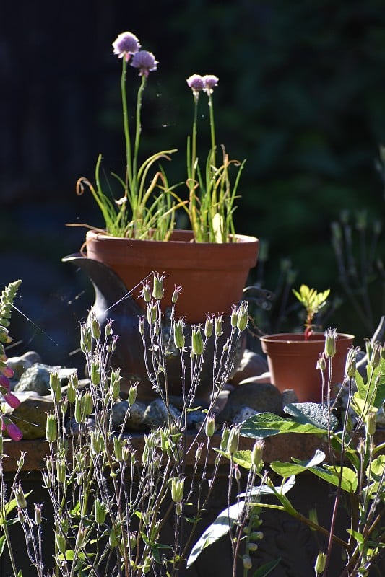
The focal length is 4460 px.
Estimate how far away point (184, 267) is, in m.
4.925
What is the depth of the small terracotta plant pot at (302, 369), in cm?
498.9
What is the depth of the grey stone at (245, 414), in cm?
484.9
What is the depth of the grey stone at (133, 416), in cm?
483.2
